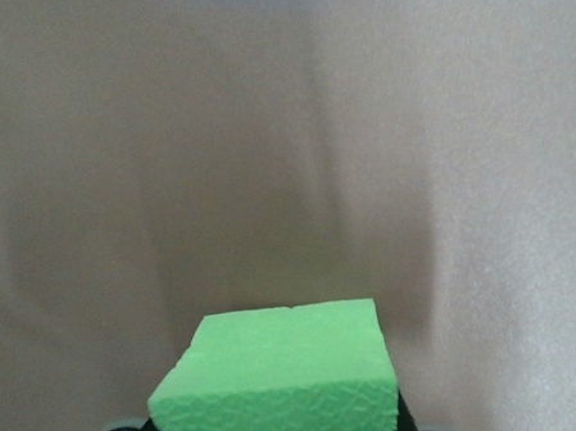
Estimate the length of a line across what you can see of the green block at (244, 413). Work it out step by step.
Actual size ≈ 5.6 cm
Opposite edges: (150, 413), (395, 413)
Size in pixels = 395 - 150 = 245 px
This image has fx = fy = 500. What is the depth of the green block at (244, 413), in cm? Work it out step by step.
Depth = focal length × actual size / size in pixels = 500 × 5.6 / 245 = 11.4 cm
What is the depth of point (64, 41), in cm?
16.1
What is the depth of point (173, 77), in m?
0.160
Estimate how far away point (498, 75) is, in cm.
14.9
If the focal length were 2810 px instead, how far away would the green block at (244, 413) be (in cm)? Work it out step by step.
Depth = focal length × actual size / size in pixels = 2810 × 5.6 / 245 = 64.2 cm
